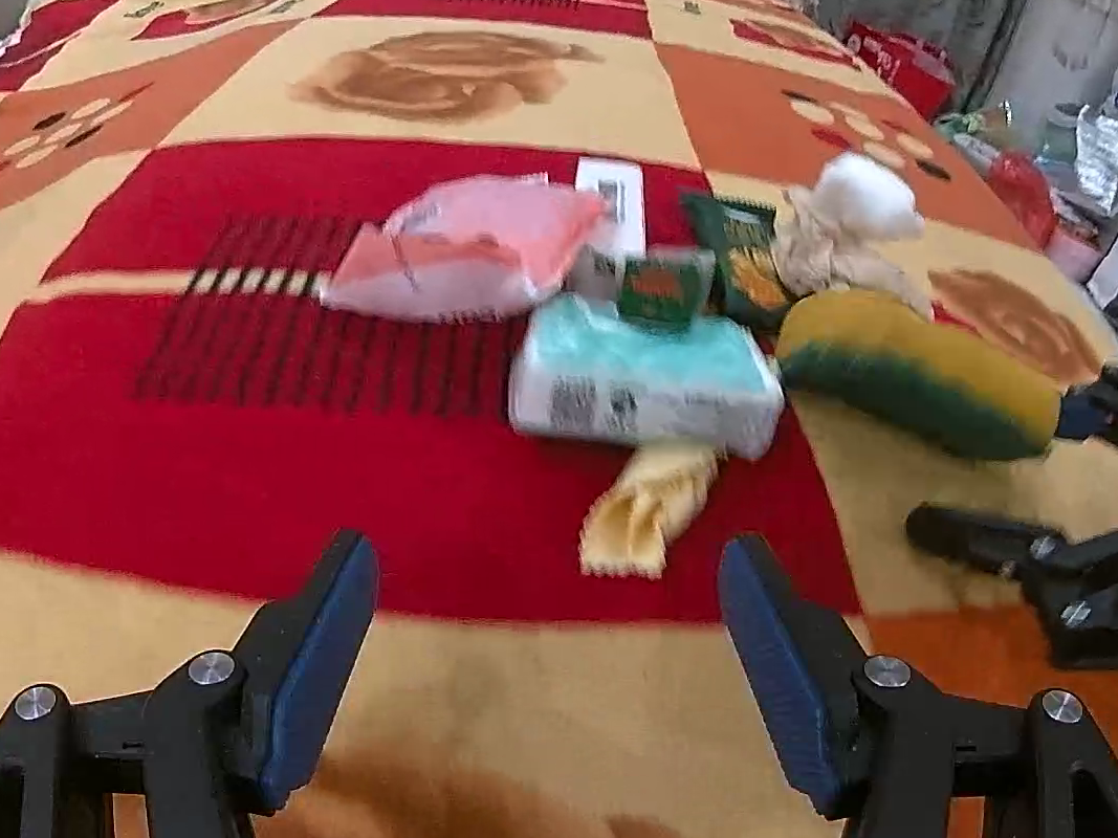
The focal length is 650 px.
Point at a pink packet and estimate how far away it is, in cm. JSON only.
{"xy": [468, 243], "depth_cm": 19.3}
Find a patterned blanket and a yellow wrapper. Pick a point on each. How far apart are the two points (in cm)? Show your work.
Patterned blanket: at (451, 467), depth ≈ 18.7 cm
Yellow wrapper: at (647, 505), depth ≈ 17.3 cm
Difference in the image plane ≈ 5.6 cm
Depth difference = 18.7 − 17.3 = 1.4 cm
Distance = √(difference in the image plane² + depth difference²) = √(5.6² + 1.4²) = 5.8 cm
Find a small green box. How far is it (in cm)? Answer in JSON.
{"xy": [666, 289], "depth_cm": 19.3}
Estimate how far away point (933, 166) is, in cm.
44.1
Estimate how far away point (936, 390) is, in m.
0.185
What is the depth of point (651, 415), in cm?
17.8
